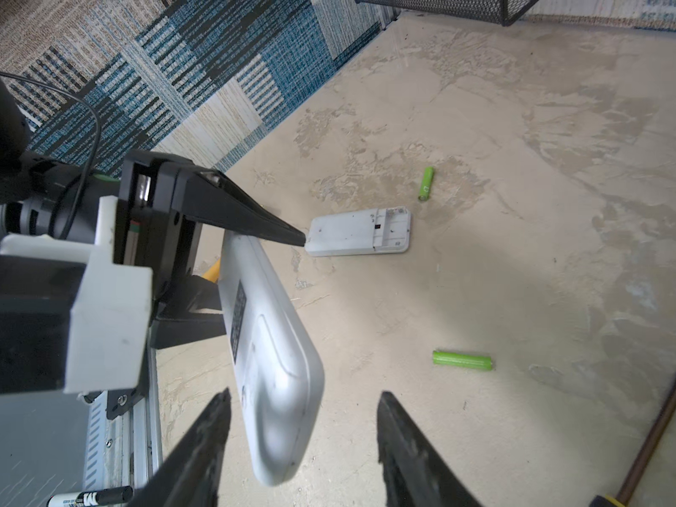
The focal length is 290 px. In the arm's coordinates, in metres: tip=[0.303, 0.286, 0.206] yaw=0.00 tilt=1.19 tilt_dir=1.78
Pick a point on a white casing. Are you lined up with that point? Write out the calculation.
White casing: at (278, 363)
Spot straight below the gripper: (300, 413)
Gap right in the picture ≈ -0.003 m
Gap up in the picture ≈ 0.013 m
Picture right, in the arm's axes = (cos(yaw), sin(yaw)) = (cos(0.00), sin(0.00)) = (1.000, 0.000)
Picture up, in the arm's axes = (-sin(yaw), cos(yaw)) = (0.000, 1.000)
Move = gap right * picture right + gap up * picture up = -0.003 * (1.000, 0.000) + 0.013 * (0.000, 1.000) = (-0.003, 0.013) m
New position = tip + move = (0.303, 0.286) + (-0.003, 0.013) = (0.300, 0.299) m
Distance to move = sqrt((-0.003)^2 + 0.013^2) = 0.013 m
Lined up (within 0.02 m)? 0.013 < 0.02, so yes
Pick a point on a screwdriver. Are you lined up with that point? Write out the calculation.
Screwdriver: at (641, 460)
Spot straight below the gripper: (300, 413)
Gap right in the picture ≈ 0.135 m
Gap up in the picture ≈ -0.007 m
Picture right, in the arm's axes = (cos(yaw), sin(yaw)) = (cos(0.00), sin(0.00)) = (1.000, 0.000)
Picture up, in the arm's axes = (-sin(yaw), cos(yaw)) = (0.000, 1.000)
Move = gap right * picture right + gap up * picture up = 0.135 * (1.000, 0.000) + (-0.007) * (0.000, 1.000) = (0.135, -0.007) m
New position = tip + move = (0.303, 0.286) + (0.135, -0.007) = (0.438, 0.279) m
Distance to move = sqrt(0.135^2 + (-0.007)^2) = 0.135 m
Lined up (within 0.02 m)? 0.135 >= 0.02, so no
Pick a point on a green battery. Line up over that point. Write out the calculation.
Green battery: at (430, 170)
Spot straight below the gripper: (300, 413)
Gap right in the picture ≈ 0.091 m
Gap up in the picture ≈ 0.268 m
Picture right, in the arm's axes = (cos(yaw), sin(yaw)) = (cos(0.00), sin(0.00)) = (1.000, 0.000)
Picture up, in the arm's axes = (-sin(yaw), cos(yaw)) = (0.000, 1.000)
Move = gap right * picture right + gap up * picture up = 0.091 * (1.000, 0.000) + 0.268 * (0.000, 1.000) = (0.091, 0.268) m
New position = tip + move = (0.303, 0.286) + (0.091, 0.268) = (0.394, 0.554) m
Distance to move = sqrt(0.091^2 + 0.268^2) = 0.283 m
Lined up before the move (within 0.02 m)? 0.283 >= 0.02, so no
